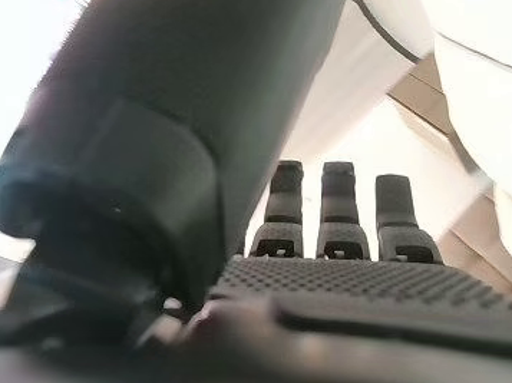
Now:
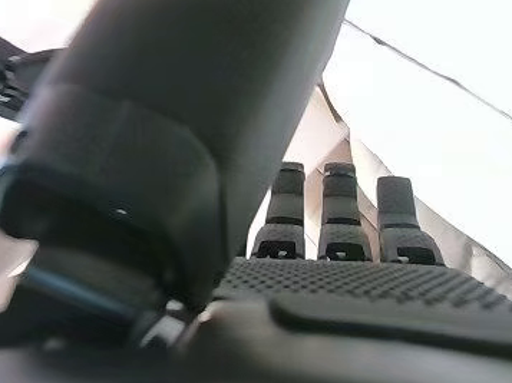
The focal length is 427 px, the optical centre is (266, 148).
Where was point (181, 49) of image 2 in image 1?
on the gripper
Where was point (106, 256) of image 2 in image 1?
on the gripper
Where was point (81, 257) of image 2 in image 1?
on the gripper
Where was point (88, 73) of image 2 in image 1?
on the gripper
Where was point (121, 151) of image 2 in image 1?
on the gripper
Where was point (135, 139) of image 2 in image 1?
on the gripper
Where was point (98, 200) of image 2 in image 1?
on the gripper
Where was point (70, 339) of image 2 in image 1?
on the gripper
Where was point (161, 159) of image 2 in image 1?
on the gripper
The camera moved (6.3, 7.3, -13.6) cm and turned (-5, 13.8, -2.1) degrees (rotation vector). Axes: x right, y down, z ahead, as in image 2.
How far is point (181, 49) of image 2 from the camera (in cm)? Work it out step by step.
In image 1: it moves with the camera, so can't triangulate
Estimated depth ≈ 5.6 cm
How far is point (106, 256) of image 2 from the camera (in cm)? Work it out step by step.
In image 1: it moves with the camera, so can't triangulate
Estimated depth ≈ 5.3 cm
